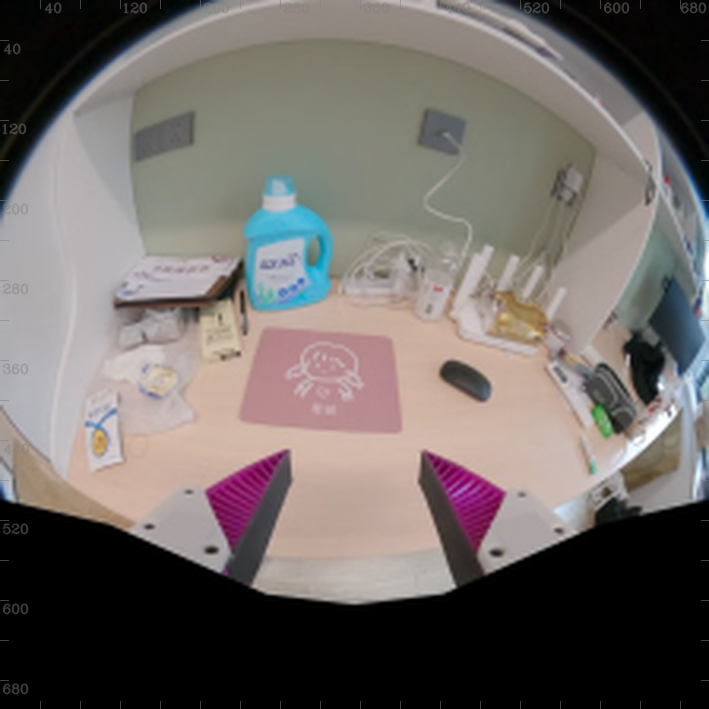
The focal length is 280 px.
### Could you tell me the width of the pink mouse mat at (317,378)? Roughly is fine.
256 millimetres

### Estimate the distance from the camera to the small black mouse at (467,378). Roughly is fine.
485 millimetres

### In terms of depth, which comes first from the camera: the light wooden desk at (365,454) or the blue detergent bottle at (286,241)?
the light wooden desk

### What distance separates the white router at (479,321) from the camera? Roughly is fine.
589 millimetres

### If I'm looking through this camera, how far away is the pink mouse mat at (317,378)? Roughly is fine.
476 millimetres

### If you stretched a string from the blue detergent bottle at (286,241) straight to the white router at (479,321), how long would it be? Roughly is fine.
447 millimetres

